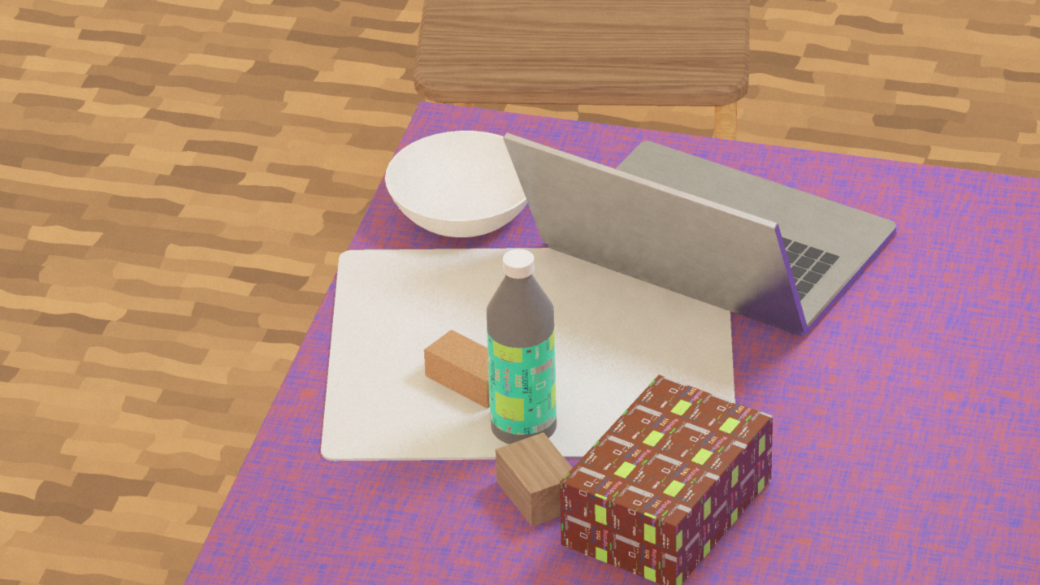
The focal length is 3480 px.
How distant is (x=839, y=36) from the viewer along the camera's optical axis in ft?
17.823

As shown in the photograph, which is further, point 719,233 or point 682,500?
point 719,233

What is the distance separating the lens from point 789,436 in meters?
3.477

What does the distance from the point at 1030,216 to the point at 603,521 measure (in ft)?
2.371

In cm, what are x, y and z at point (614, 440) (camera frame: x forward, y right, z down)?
(334.8, 9.1, 14.3)

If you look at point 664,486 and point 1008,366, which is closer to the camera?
point 664,486

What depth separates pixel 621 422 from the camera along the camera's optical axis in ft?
11.052

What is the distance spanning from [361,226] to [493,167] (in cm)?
16.2

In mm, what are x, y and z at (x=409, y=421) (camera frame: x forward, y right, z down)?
(3507, -112, 130)

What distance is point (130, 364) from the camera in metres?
4.831

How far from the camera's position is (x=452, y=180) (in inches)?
150.36

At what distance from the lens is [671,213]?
3.516 metres

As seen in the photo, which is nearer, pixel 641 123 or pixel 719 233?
pixel 719 233

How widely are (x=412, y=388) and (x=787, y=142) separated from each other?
5.805 feet

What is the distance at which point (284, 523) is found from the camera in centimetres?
339.3

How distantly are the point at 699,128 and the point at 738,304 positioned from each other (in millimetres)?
1654

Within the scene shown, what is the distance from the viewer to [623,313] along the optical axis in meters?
3.637
